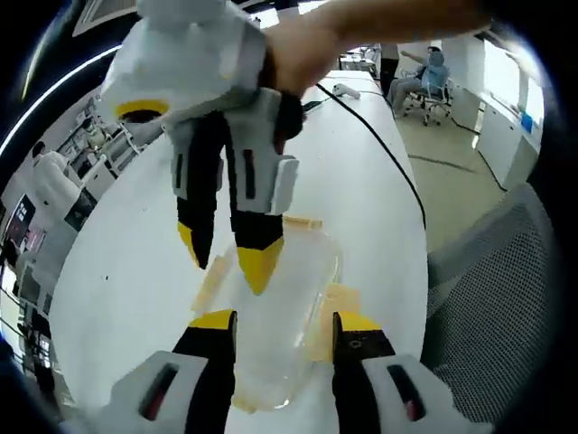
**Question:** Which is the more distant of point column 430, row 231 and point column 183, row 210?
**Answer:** point column 430, row 231

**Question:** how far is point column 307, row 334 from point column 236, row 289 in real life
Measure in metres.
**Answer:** 0.109

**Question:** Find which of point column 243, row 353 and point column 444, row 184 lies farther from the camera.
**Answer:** point column 444, row 184

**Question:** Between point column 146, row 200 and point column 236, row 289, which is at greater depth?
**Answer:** point column 146, row 200

